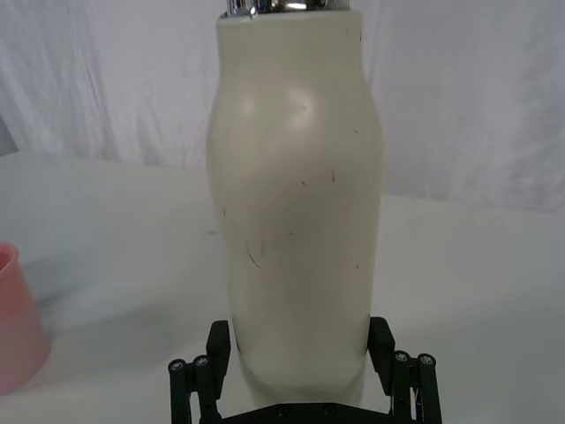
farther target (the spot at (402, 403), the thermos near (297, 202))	spot at (402, 403)
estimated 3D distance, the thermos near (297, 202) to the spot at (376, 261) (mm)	250
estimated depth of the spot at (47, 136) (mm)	791
